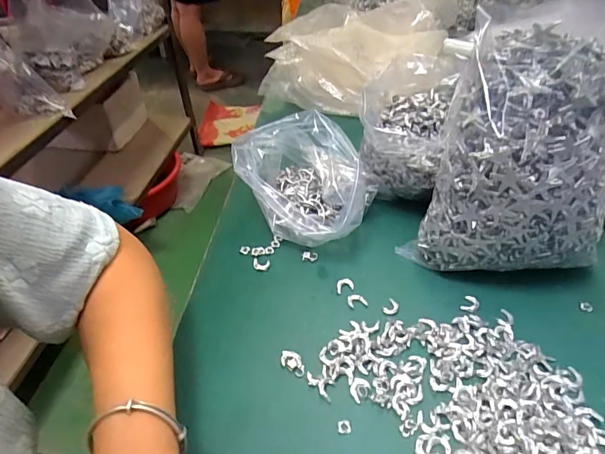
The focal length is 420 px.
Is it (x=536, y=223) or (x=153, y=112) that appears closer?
(x=536, y=223)

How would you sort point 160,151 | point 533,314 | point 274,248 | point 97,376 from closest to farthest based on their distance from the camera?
point 97,376
point 533,314
point 274,248
point 160,151

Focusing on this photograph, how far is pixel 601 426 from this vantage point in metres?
0.32

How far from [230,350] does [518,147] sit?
293 mm

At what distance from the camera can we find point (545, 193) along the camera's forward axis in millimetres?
336

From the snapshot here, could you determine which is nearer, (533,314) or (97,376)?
(97,376)

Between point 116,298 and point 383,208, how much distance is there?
1.085 feet

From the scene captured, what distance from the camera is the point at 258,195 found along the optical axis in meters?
0.47

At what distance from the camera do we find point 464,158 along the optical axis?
1.199 feet

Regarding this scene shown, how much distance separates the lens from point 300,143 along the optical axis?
49.2cm

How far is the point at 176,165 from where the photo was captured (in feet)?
5.49

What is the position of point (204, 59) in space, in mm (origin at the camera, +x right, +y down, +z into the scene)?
(-549, -940, 2349)

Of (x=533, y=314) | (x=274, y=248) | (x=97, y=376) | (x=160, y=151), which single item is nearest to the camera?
(x=97, y=376)

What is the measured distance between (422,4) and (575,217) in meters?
0.64

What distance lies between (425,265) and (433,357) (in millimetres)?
110

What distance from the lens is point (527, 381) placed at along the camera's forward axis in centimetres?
34.0

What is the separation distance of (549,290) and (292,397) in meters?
0.28

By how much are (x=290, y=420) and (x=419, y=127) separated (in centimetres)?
32.3

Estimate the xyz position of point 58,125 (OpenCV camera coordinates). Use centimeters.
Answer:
(-60.2, -25.1, 103.2)

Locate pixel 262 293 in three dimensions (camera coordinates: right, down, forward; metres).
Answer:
(-0.040, 0.066, 0.417)

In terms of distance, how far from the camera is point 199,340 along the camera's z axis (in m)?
0.38

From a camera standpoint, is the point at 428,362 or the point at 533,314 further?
the point at 533,314

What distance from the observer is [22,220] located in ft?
0.88
